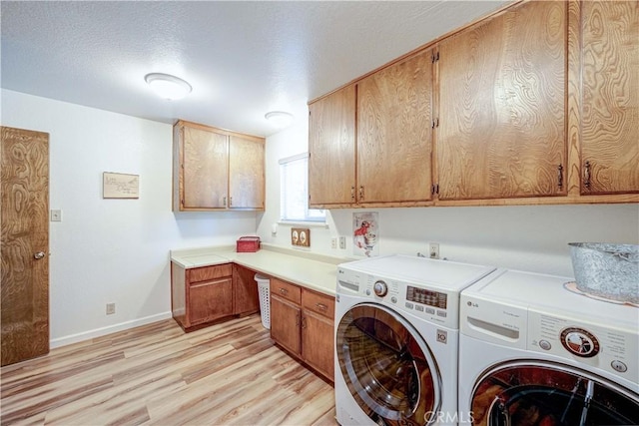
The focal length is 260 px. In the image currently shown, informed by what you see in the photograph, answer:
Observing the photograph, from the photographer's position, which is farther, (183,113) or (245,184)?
(245,184)

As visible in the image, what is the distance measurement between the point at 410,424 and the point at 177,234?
305 cm

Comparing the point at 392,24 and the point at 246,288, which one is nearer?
the point at 392,24

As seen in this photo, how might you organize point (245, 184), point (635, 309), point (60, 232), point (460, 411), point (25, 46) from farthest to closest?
1. point (245, 184)
2. point (60, 232)
3. point (25, 46)
4. point (460, 411)
5. point (635, 309)

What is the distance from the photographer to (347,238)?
2.46 metres

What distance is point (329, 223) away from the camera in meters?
2.61

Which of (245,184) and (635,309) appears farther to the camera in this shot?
(245,184)

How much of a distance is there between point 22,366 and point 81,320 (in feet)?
1.57

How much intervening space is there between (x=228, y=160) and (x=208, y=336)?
206 centimetres

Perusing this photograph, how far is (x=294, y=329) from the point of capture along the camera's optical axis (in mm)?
2170

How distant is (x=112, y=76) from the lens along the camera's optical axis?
196cm

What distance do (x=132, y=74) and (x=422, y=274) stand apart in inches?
97.2

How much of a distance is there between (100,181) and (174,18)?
2083 mm

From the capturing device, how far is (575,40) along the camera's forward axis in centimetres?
108

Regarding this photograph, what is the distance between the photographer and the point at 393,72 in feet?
5.64

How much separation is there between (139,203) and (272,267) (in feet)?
5.79

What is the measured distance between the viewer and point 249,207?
346 cm

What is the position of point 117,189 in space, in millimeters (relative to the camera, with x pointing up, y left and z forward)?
(258, 2176, 2750)

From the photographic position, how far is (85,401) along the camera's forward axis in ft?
5.83

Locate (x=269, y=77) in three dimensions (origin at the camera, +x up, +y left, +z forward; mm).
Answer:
(1055, 392, 1985)

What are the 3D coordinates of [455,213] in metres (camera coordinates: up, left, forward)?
(-0.01, -0.93, 1.74)

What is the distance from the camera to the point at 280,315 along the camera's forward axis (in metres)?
2.32

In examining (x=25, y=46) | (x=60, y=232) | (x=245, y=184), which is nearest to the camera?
(x=25, y=46)
